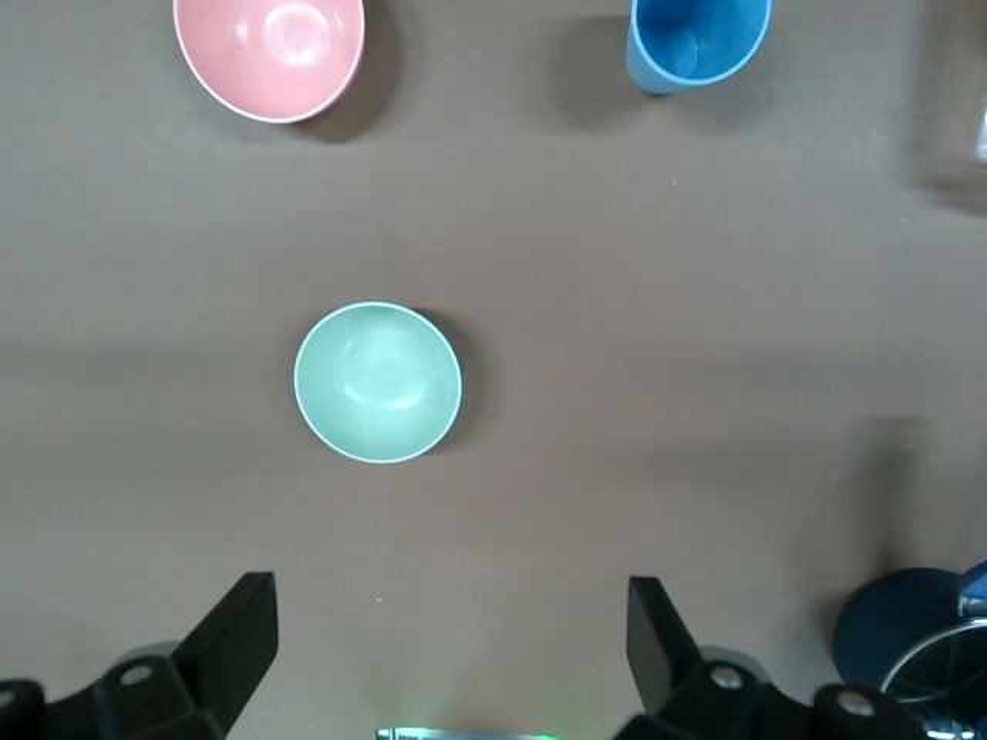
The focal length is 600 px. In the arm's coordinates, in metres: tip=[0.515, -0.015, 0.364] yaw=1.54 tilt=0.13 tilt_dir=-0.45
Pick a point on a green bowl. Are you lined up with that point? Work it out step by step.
Green bowl: at (378, 378)
Going straight down, the gripper lands at: (503, 342)
Gap right in the picture ~ -0.111 m
Gap up in the picture ~ -0.032 m
Picture right, in the arm's axes = (cos(yaw), sin(yaw)) = (cos(1.54), sin(1.54)) = (0.031, 1.000)
Picture up, in the arm's axes = (-sin(yaw), cos(yaw)) = (-1.000, 0.031)
Move = gap right * picture right + gap up * picture up = -0.111 * (0.031, 1.000) + (-0.032) * (-1.000, 0.031) = (0.029, -0.112) m
New position = tip + move = (0.515, -0.015) + (0.029, -0.112) = (0.544, -0.127) m
Distance to move = sqrt(0.029**2 + (-0.112)**2) = 0.116 m
Lined up (within 0.02 m)? 0.116 >= 0.02, so no
